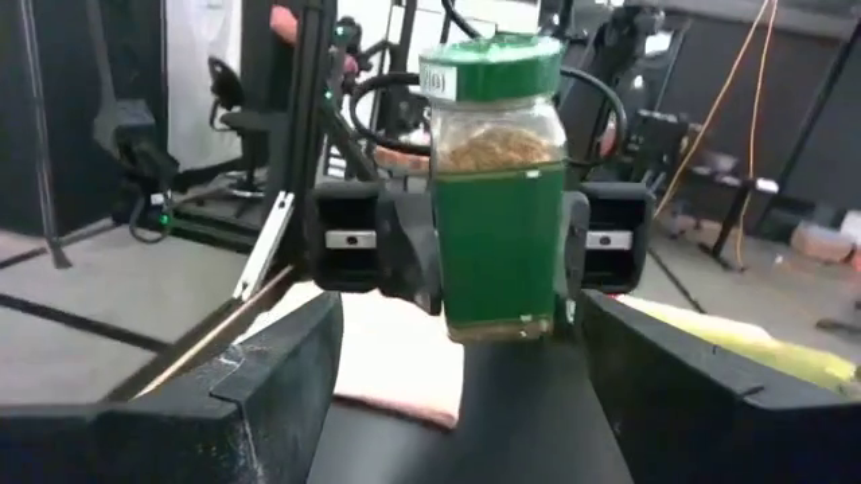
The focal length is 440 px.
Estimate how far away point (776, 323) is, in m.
2.882
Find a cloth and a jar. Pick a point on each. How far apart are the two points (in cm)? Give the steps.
Cloth: pixel (401, 360), depth ≈ 45.3 cm
Jar: pixel (489, 78), depth ≈ 13.0 cm
Offset in the image plane ≈ 17.8 cm
Depth offset = 45.3 − 13.0 = 32.3 cm
Distance = √(offset in the image plane² + depth offset²) = √(17.8² + 32.3²) = 36.9 cm
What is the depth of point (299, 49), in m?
0.541
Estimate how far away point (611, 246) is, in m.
0.242
